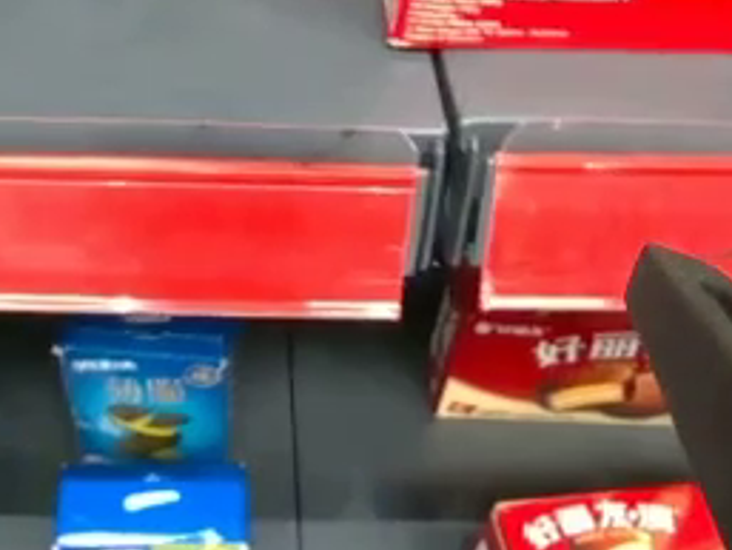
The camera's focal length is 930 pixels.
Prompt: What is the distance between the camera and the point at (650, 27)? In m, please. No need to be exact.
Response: Somewhere near 0.26 meters.

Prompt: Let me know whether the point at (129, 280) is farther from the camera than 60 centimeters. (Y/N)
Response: N

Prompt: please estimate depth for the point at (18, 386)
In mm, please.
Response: 646 millimeters, roughly.

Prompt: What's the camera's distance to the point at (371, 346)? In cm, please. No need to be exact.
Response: Approximately 70 centimeters.

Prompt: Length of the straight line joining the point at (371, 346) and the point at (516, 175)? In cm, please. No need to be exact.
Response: I get 47 centimeters.

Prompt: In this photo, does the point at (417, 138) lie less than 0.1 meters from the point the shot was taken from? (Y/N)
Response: N

